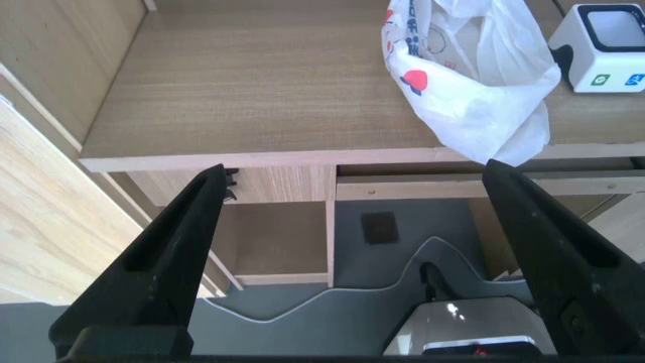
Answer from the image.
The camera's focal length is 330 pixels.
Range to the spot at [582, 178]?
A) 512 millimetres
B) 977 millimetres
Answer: A) 512 millimetres
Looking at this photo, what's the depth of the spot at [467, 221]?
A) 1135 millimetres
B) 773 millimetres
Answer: A) 1135 millimetres
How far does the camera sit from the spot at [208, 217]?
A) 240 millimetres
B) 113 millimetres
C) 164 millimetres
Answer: B) 113 millimetres
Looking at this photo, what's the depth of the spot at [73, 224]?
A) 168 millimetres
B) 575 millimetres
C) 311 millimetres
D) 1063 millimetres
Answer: B) 575 millimetres
